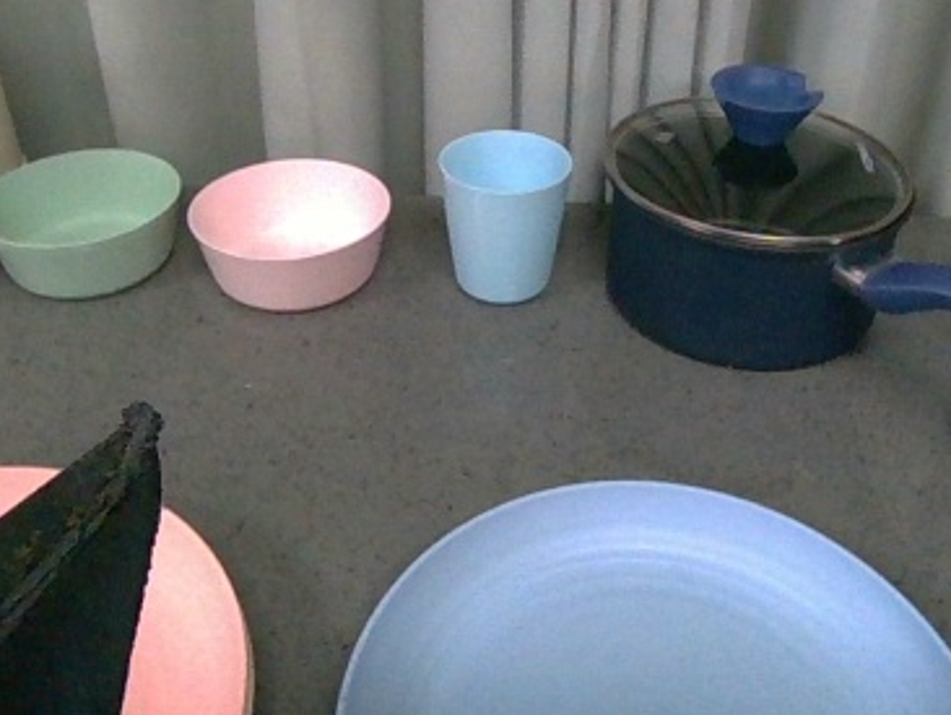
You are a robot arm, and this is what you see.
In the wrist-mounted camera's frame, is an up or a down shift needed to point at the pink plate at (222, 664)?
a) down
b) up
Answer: a) down
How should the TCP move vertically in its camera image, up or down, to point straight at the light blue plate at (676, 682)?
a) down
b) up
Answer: a) down
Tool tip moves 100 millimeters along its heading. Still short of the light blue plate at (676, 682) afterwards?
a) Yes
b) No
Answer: a) Yes
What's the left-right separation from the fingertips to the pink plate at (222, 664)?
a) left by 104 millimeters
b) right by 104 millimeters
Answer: a) left by 104 millimeters
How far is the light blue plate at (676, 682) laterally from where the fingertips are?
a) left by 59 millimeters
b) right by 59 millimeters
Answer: b) right by 59 millimeters
